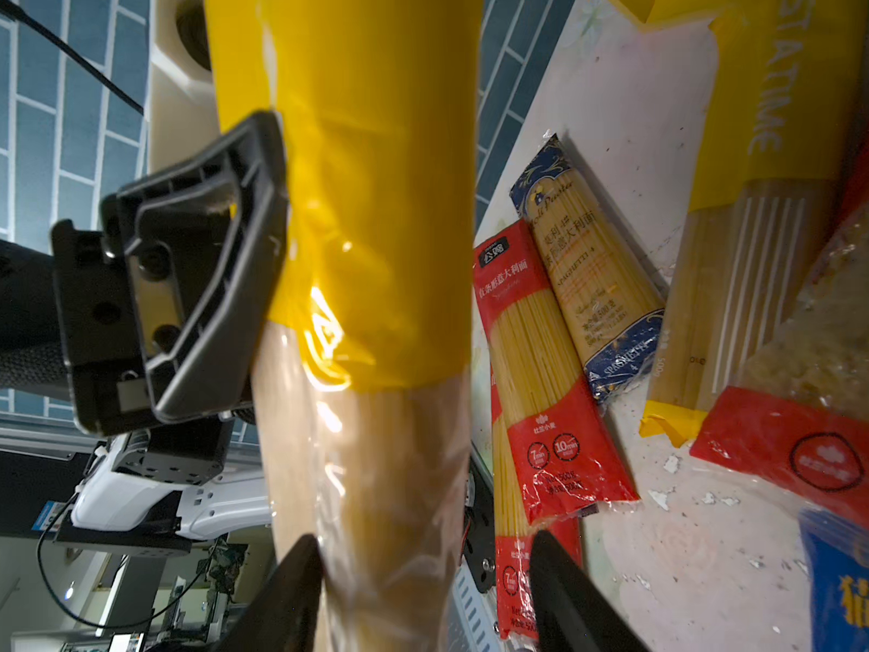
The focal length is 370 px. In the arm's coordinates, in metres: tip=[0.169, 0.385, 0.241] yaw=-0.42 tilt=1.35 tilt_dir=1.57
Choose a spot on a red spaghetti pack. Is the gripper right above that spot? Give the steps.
Red spaghetti pack: at (572, 474)
Where the gripper would land: (819, 583)
Offset right in the picture ≈ -0.109 m
Offset up in the picture ≈ 0.077 m
Picture right, in the arm's axes = (cos(yaw), sin(yaw)) = (cos(-0.42), sin(-0.42)) = (0.913, -0.408)
Picture up, in the arm's axes = (-sin(yaw), cos(yaw)) = (0.408, 0.913)
Move = offset right · picture right + offset up · picture up = -0.109 · (0.913, -0.408) + 0.077 · (0.408, 0.913) = (-0.068, 0.115) m
New position = tip + move = (0.169, 0.385) + (-0.068, 0.115) = (0.101, 0.500) m
Length of the move = √((-0.068)² + 0.115²) = 0.134 m
Lined up (within 0.02 m)? 0.134 ≥ 0.02, so no
